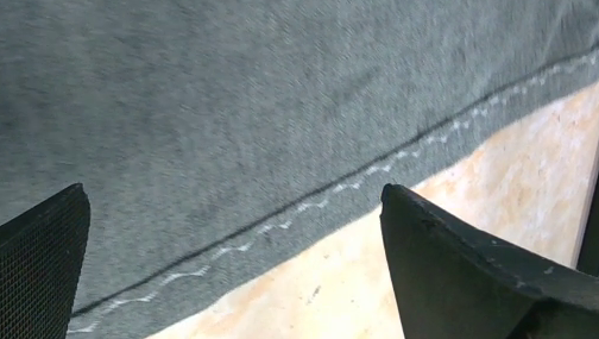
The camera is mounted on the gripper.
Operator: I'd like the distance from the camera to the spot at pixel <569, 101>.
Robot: around 40.6 centimeters
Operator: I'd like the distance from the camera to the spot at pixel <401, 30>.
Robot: around 25.1 centimeters
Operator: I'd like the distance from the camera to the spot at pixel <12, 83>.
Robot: around 14.2 centimeters
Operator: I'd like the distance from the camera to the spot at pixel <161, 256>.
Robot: around 19.9 centimeters
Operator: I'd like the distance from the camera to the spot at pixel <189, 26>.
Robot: around 17.6 centimeters
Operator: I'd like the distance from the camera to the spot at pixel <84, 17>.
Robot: around 15.0 centimeters
